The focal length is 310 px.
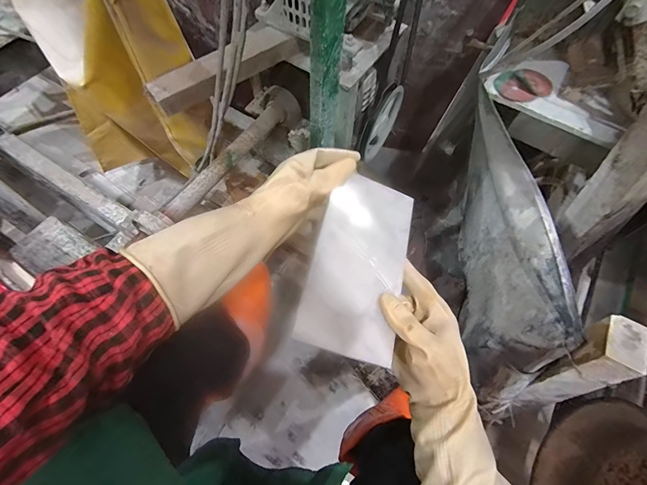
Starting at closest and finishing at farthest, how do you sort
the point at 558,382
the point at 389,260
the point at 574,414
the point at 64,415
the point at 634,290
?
the point at 64,415, the point at 389,260, the point at 558,382, the point at 574,414, the point at 634,290

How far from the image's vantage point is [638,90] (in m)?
0.592

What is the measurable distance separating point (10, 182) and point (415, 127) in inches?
65.63

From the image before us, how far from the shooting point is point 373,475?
0.397 metres

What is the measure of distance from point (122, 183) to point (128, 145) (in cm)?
38.9

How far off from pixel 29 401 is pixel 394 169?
4.909 feet

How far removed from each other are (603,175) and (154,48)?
930mm

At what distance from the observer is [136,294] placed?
0.242 meters

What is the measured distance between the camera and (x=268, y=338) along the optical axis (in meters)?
1.053

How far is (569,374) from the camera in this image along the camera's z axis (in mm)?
501

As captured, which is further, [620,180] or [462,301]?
[462,301]

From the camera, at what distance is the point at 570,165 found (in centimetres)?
140.1

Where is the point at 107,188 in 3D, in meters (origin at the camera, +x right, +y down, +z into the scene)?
(-0.930, -0.232, 1.359)

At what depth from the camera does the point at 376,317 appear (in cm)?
31.2

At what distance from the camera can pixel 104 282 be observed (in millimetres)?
239

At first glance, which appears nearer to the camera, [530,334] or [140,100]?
[530,334]

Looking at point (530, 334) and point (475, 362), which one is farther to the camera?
point (475, 362)

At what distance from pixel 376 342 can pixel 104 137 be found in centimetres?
112.1

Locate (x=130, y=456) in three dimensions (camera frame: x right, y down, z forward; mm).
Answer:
(-170, 189, 278)

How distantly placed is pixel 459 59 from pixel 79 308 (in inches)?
46.20

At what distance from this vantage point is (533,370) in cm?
56.9

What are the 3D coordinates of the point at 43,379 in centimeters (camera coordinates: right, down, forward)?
(-17.4, 8.5, 19.6)

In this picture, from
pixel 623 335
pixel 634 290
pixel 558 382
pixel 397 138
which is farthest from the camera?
pixel 397 138
